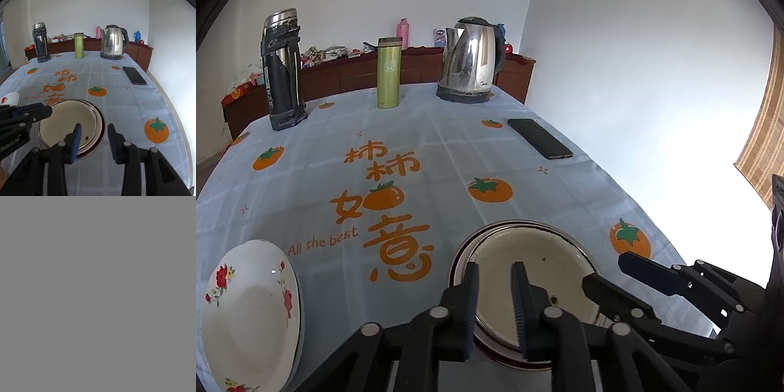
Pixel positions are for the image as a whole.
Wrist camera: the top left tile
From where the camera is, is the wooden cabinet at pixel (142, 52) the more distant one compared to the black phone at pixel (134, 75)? Yes.
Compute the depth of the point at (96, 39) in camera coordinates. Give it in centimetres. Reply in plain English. Measured from the camera, the point at (96, 39) is 193.0 centimetres away.
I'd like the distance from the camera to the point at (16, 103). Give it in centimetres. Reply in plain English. The point at (16, 103) lies at roughly 20.7 centimetres from the camera.
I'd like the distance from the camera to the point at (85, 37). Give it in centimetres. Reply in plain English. The point at (85, 37) lies at roughly 206.4 centimetres from the camera.
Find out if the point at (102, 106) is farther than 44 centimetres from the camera No.
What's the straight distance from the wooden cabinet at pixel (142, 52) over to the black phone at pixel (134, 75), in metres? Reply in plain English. Between the wooden cabinet at pixel (142, 52) and the black phone at pixel (134, 75), the distance is 2.105 metres.
